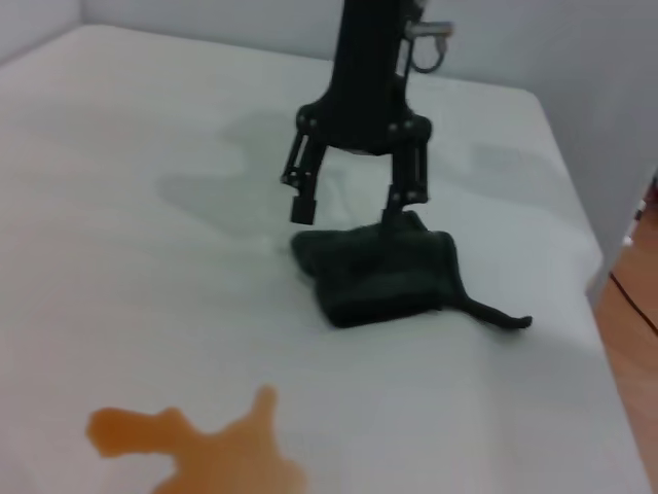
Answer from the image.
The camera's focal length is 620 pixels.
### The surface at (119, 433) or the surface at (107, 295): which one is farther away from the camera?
the surface at (107, 295)

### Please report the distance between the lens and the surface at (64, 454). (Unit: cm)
28.6 centimetres

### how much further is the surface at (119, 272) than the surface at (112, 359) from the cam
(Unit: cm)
6.4 centimetres

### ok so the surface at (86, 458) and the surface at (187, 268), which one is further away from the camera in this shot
the surface at (187, 268)

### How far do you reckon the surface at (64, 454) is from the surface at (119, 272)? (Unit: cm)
13.9 centimetres

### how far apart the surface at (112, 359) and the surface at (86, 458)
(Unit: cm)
6.3 centimetres

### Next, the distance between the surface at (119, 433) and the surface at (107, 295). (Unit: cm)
10.6 centimetres

